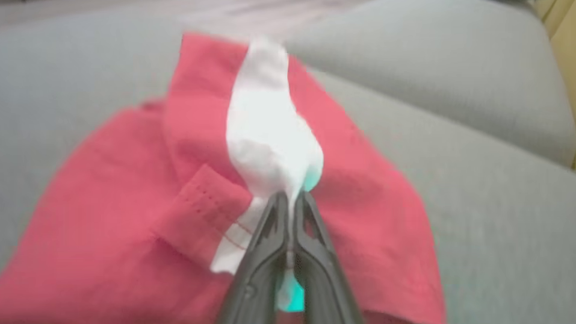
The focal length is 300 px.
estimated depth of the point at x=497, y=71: 20.9 in
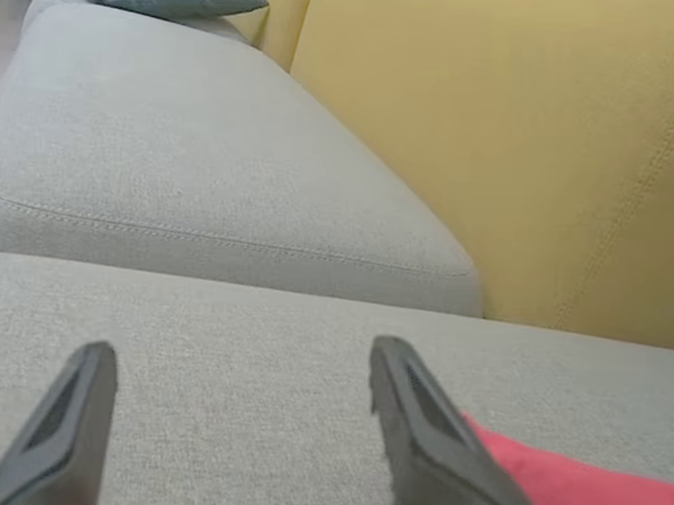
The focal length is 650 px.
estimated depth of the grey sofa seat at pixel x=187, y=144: 27.0 in
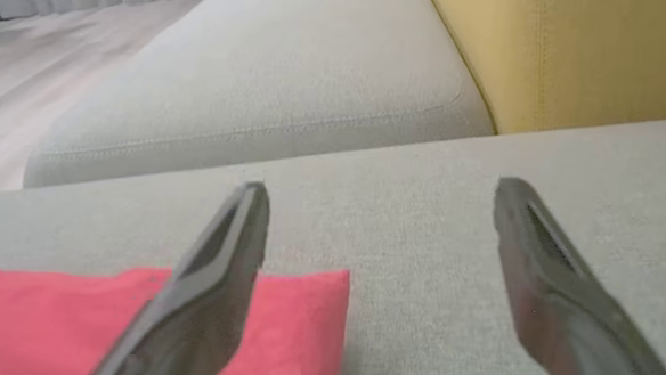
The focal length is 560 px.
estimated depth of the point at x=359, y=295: 10.9 in
